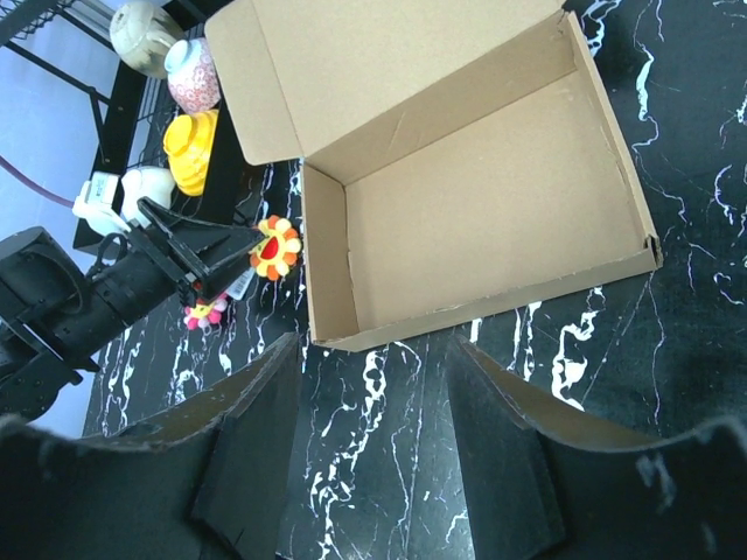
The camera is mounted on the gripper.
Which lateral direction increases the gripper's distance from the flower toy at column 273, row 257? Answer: Right.
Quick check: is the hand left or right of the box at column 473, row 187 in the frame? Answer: Left.
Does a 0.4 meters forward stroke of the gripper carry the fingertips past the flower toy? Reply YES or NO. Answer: YES.
